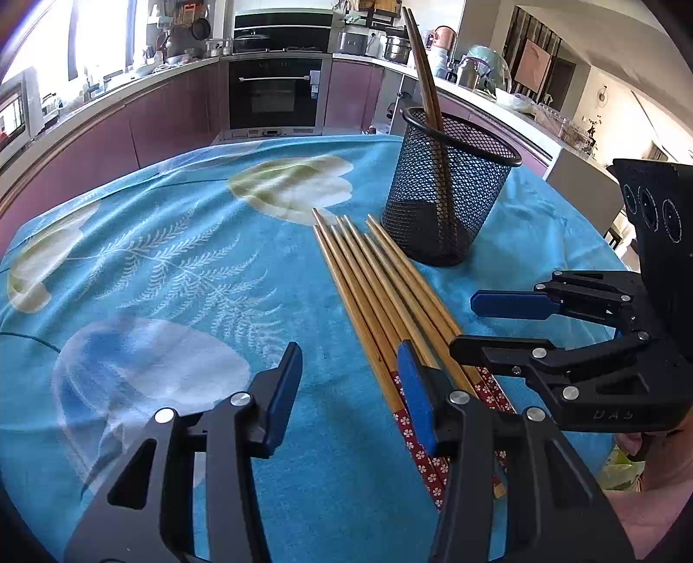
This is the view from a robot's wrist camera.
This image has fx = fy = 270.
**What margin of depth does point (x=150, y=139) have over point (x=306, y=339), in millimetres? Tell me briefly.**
Roughly 645 mm.

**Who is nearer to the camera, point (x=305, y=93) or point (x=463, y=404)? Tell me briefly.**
Point (x=463, y=404) sits closer.

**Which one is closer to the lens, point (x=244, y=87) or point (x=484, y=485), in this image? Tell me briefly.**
Closer: point (x=484, y=485)

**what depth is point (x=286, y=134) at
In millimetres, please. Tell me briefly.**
2061 mm from the camera.

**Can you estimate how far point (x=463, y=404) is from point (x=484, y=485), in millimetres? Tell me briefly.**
About 32 mm.

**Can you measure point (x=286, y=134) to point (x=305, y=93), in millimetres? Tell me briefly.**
It comes to 420 mm.

